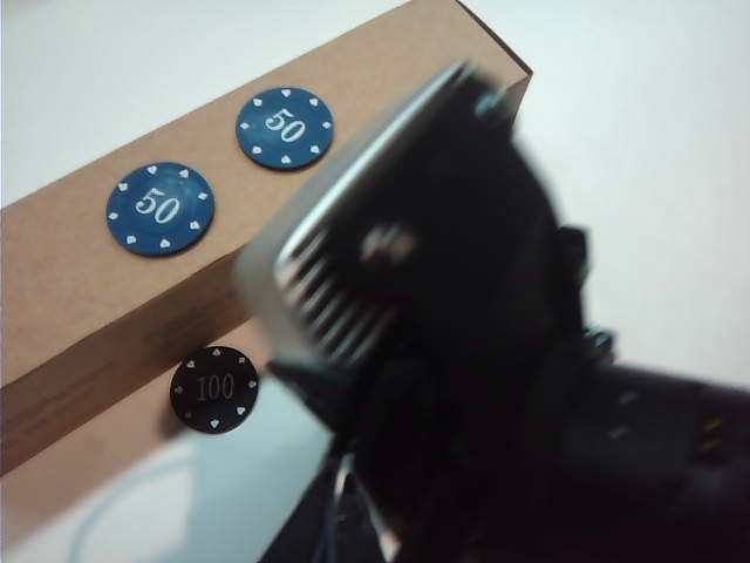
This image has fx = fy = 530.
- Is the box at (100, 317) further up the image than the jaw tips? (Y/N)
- Y.
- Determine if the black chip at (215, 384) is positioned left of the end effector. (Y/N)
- Y
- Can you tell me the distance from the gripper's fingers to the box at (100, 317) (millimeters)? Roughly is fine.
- Distance from the claw tips to the box at (100, 317) is estimated at 132 millimetres.
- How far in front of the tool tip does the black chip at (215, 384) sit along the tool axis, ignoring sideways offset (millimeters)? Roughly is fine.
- Projected onto the approach axis, the distance from the fingertips to the black chip at (215, 384) comes to 127 millimetres.
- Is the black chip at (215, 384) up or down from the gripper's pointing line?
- In the gripper's frame, pointing straight at the black chip at (215, 384) requires the gripper to move down.
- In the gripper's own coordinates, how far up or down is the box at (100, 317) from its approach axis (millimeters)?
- The TCP, moving up or down in the end effector's frame to center on the box at (100, 317), needs to go 22 millimetres down.
